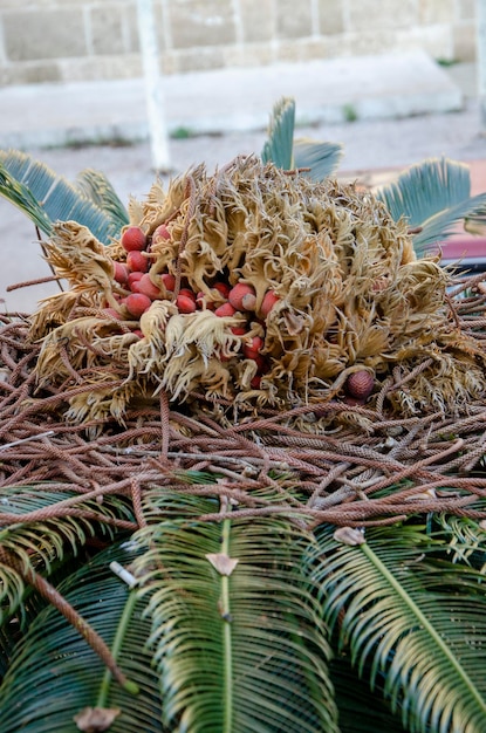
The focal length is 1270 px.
The estimated distance from the cluster of red seed at x=185, y=296 to the palm leaf stem at x=116, y=648 is 0.43 metres.
Checking the cluster of red seed against the palm leaf stem at x=116, y=648, the one with less depth is the palm leaf stem.
